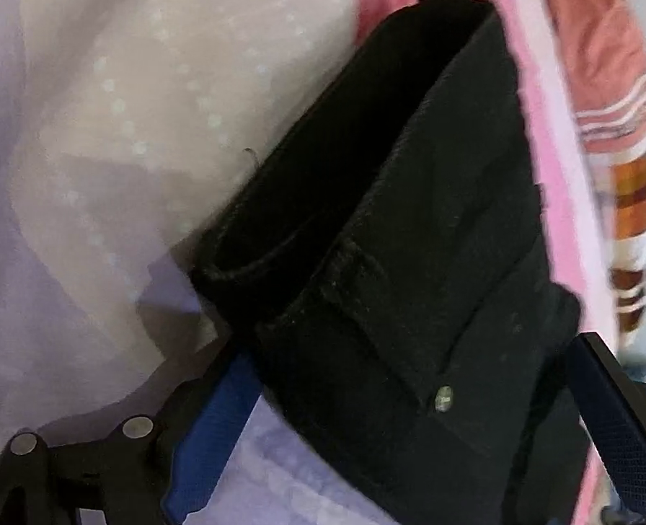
Prompt: Pixel (257,246) or pixel (477,459): which one is farther away from the camera?
Response: Pixel (477,459).

Prompt: what depth is the spot near (445,399) at
Response: About 156 millimetres.

Prompt: Please determine how far apart pixel (477,459) and the spot near (445,399) are.
Response: About 60 millimetres.

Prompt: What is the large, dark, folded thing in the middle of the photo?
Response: A piece of black fabric, likely clothing.

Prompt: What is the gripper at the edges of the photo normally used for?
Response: It is used for grasping and holding objects.

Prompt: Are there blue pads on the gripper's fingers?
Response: Yes, there are.

